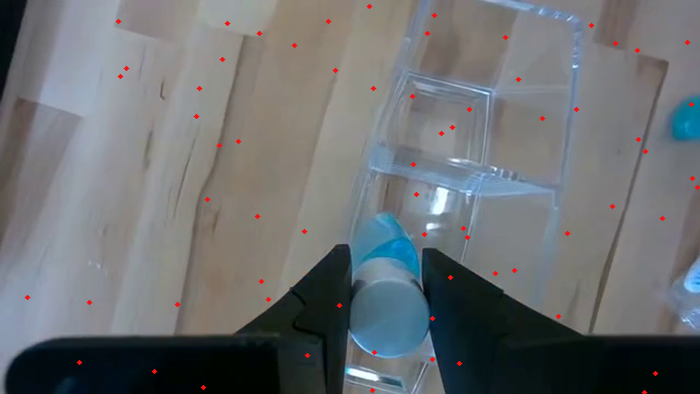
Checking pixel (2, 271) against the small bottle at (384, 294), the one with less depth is the small bottle at (384, 294).
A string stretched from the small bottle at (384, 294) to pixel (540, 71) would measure 175 mm.
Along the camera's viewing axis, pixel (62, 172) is 208 mm out.
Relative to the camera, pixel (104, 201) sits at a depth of 207 mm.
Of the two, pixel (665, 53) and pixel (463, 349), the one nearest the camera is pixel (463, 349).
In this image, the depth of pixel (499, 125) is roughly 200 mm.
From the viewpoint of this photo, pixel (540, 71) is 200 mm away.
